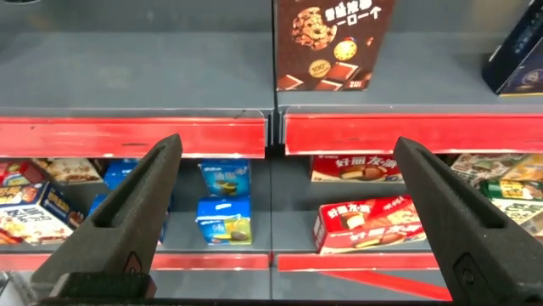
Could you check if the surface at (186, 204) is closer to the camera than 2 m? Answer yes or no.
Yes

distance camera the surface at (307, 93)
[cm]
The surface at (307, 93) sits 30.2 cm from the camera.

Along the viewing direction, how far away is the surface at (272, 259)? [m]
The distance between the lens and the surface at (272, 259) is 0.627 m.

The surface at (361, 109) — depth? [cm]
The surface at (361, 109) sits 28.9 cm from the camera.

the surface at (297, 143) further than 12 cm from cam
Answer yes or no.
Yes

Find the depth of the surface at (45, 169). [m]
The surface at (45, 169) sits 0.635 m from the camera.

